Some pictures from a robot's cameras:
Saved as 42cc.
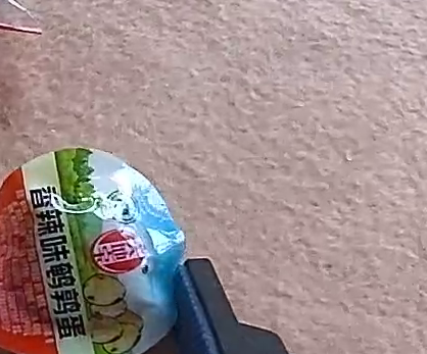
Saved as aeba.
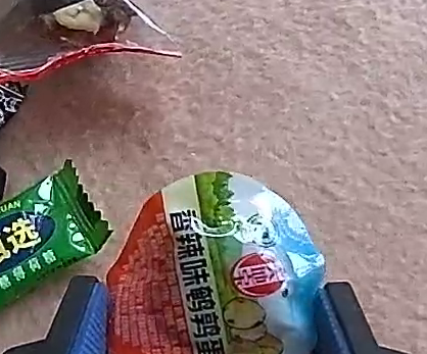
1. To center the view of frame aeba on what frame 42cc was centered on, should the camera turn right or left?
Right.
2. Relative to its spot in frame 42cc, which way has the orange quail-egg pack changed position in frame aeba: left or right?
Right.
